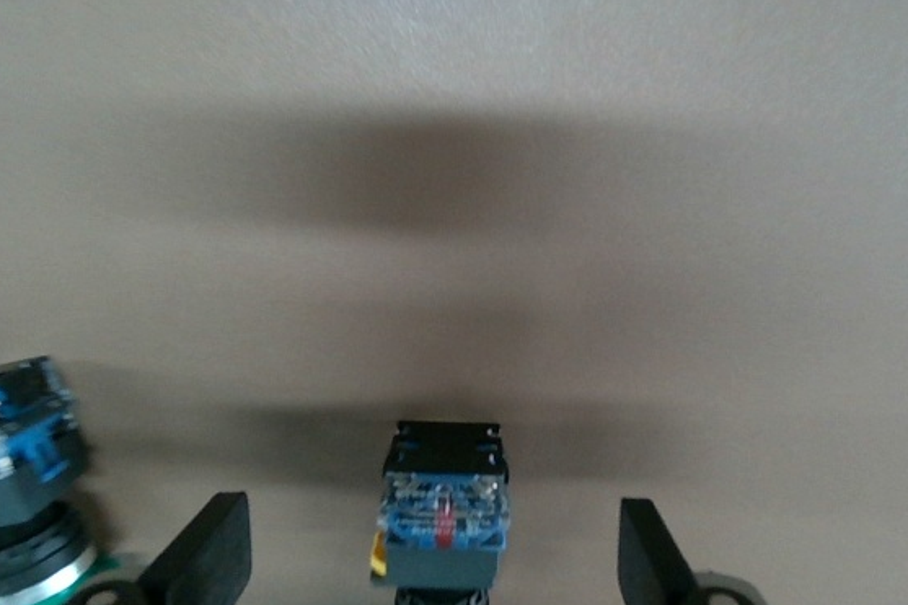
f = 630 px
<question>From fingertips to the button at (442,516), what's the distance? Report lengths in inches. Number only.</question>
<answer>0.4</answer>
